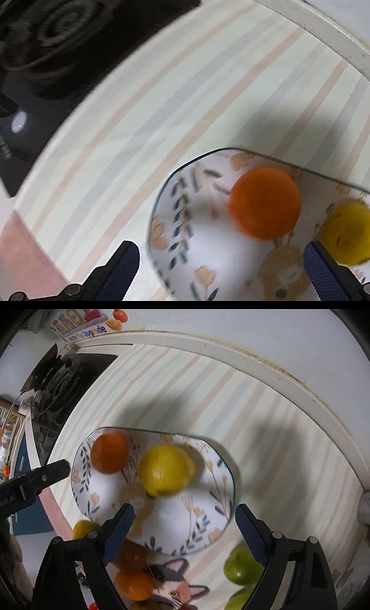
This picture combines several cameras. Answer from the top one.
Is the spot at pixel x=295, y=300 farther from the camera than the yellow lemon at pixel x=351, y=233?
Yes.
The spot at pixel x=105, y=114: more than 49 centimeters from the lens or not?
No.
